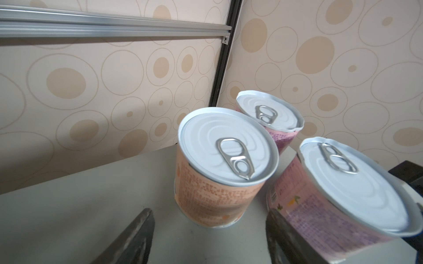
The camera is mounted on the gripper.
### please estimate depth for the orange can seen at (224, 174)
~8.8 cm

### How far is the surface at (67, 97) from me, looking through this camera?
~29.6 cm

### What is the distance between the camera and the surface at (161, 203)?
~12.7 cm

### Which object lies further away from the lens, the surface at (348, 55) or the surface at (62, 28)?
the surface at (348, 55)

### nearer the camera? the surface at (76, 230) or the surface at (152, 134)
the surface at (76, 230)

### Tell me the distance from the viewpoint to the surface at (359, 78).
~44.8 cm

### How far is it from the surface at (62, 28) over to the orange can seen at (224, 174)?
~31.6 cm

